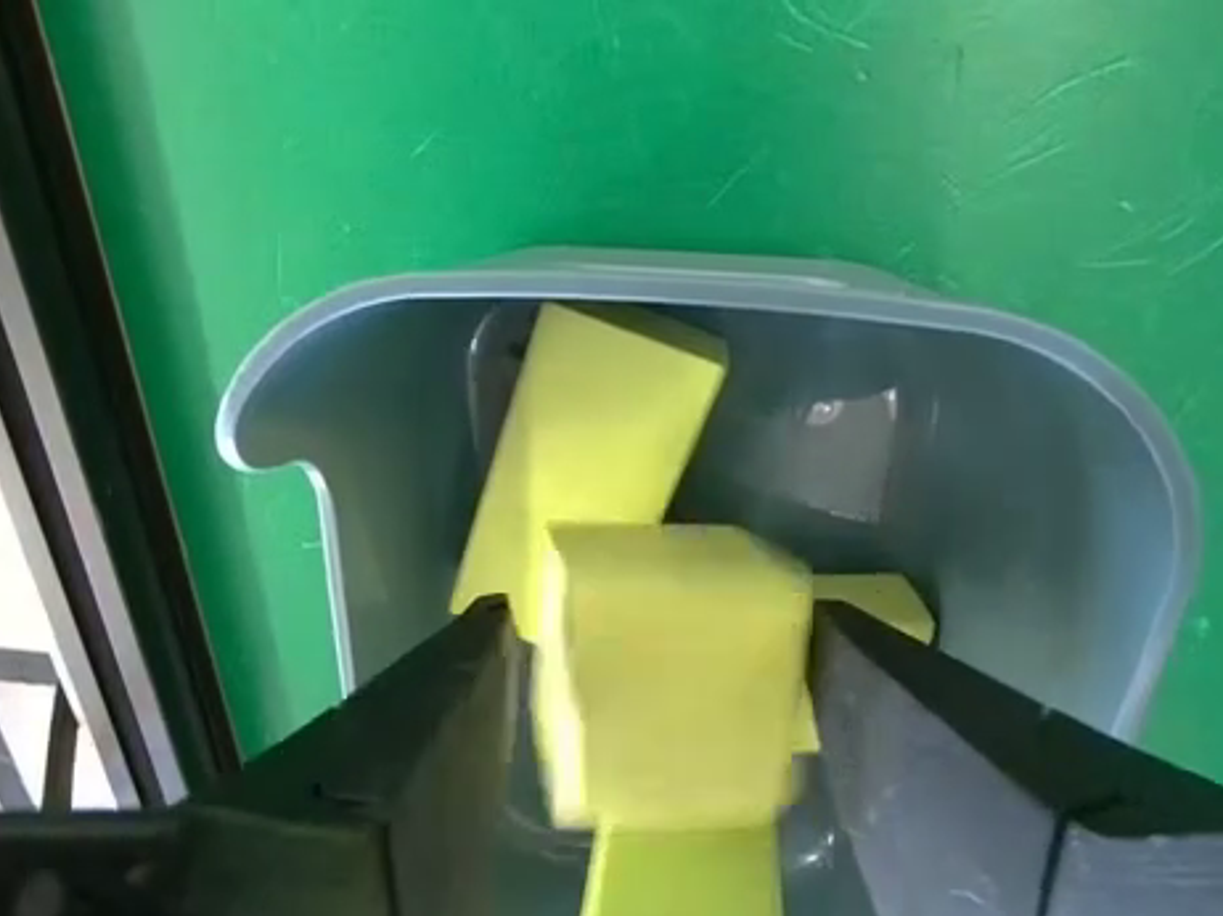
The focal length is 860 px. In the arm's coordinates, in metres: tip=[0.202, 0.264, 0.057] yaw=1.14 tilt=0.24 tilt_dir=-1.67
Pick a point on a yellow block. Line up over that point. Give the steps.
Yellow block: pixel (673, 665)
Going straight down, the gripper lands at: (666, 632)
Offset right in the image: about 0.003 m
Offset up in the image: about 0.003 m
Image right, in the arm's axes = (cos(yaw), sin(yaw)) = (cos(1.14), sin(1.14)) = (0.418, 0.909)
Image up, in the arm's axes = (-sin(yaw), cos(yaw)) = (-0.909, 0.418)
Move = offset right * image right + offset up * image up = 0.003 * (0.418, 0.909) + 0.003 * (-0.909, 0.418) = (-0.001, 0.004) m
New position = tip + move = (0.202, 0.264) + (-0.001, 0.004) = (0.201, 0.268) m
Distance to move = sqrt((-0.001)^2 + 0.004^2) = 0.004 m
Lined up before moving (within 0.02 m)? 0.004 < 0.02, so yes
